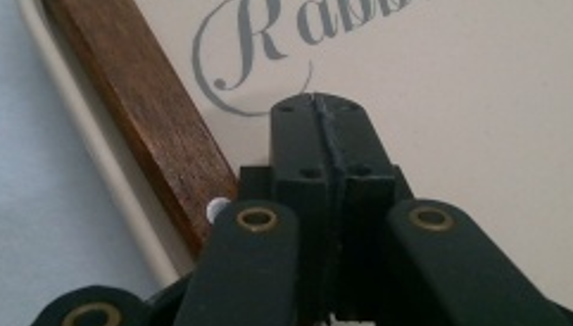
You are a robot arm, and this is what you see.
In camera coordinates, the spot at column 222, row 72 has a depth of five inches.
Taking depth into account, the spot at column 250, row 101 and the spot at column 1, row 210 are two inches apart.
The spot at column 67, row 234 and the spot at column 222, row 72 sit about two inches from each other.
